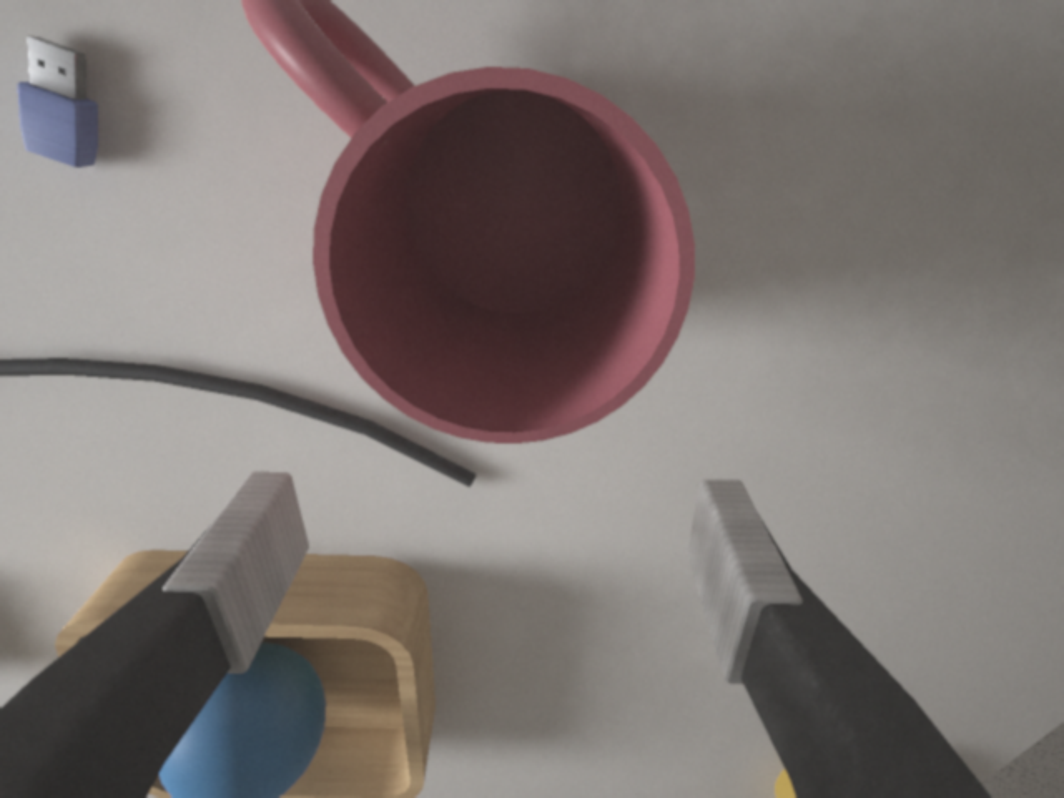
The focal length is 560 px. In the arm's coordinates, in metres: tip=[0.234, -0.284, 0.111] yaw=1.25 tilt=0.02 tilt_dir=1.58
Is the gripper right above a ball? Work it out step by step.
Ball: pixel (251, 732)
Spot straight below the gripper: (507, 368)
Error right in the image ≈ -0.101 m
Error up in the image ≈ -0.135 m
Image right, in the arm's axes = (cos(yaw), sin(yaw)) = (cos(1.25), sin(1.25)) = (0.315, 0.949)
Image up, in the arm's axes = (-sin(yaw), cos(yaw)) = (-0.949, 0.315)
Move = error right × image right + error up × image up = -0.101 × (0.315, 0.949) + (-0.135) × (-0.949, 0.315) = (0.096, -0.138) m
Target = tip + move = (0.234, -0.284) + (0.096, -0.138) = (0.330, -0.422) m
Length of the move = √(0.096² + (-0.138)²) = 0.168 m
Lined up (within 0.02 m)? 0.168 ≥ 0.02, so no
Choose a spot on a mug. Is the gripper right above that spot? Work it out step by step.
Mug: pixel (486, 235)
Spot straight below the gripper: (507, 368)
Error right in the image ≈ -0.007 m
Error up in the image ≈ 0.048 m
Image right, in the arm's axes = (cos(yaw), sin(yaw)) = (cos(1.25), sin(1.25)) = (0.315, 0.949)
Image up, in the arm's axes = (-sin(yaw), cos(yaw)) = (-0.949, 0.315)
Move = error right × image right + error up × image up = -0.007 × (0.315, 0.949) + 0.048 × (-0.949, 0.315) = (-0.048, 0.008) m
Target = tip + move = (0.234, -0.284) + (-0.048, 0.008) = (0.186, -0.276) m
Length of the move = √((-0.048)² + 0.008²) = 0.049 m
Lined up (within 0.02 m)? 0.049 ≥ 0.02, so no
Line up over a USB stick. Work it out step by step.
USB stick: pixel (57, 105)
Spot straight below the gripper: (507, 368)
Error right in the image ≈ -0.124 m
Error up in the image ≈ 0.083 m
Image right, in the arm's axes = (cos(yaw), sin(yaw)) = (cos(1.25), sin(1.25)) = (0.315, 0.949)
Image up, in the arm's axes = (-sin(yaw), cos(yaw)) = (-0.949, 0.315)
Move = error right × image right + error up × image up = -0.124 × (0.315, 0.949) + 0.083 × (-0.949, 0.315) = (-0.118, -0.092) m
Target = tip + move = (0.234, -0.284) + (-0.118, -0.092) = (0.116, -0.376) m
Length of the move = √((-0.118)² + (-0.092)²) = 0.150 m
Already lined up (within 0.02 m)? 0.150 ≥ 0.02, so no
